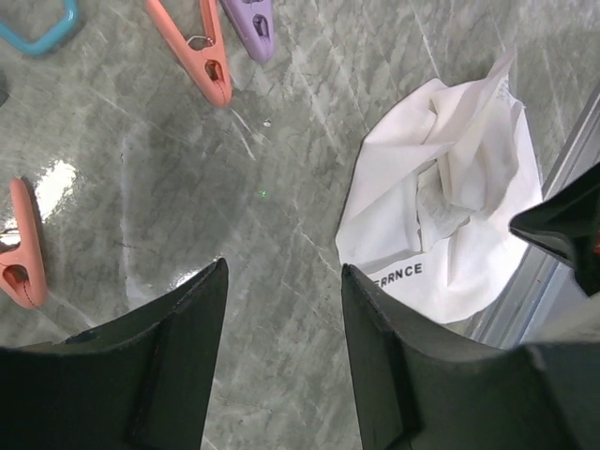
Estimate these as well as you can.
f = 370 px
Operator: How far ahead of the fingertips is the orange clip at (202, 67), measured along the gripper's pointing direction?
Robot: 9.8 centimeters
Operator: Operator check: the orange clip at (202, 67) left or right of TCP?
Robot: left
